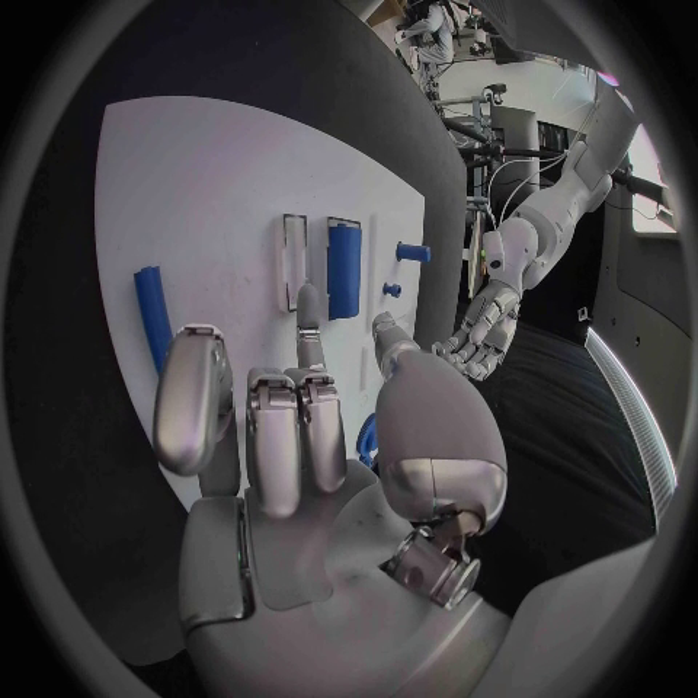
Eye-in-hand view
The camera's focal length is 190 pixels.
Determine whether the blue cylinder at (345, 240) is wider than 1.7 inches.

no

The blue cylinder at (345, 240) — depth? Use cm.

around 13.3 centimetres

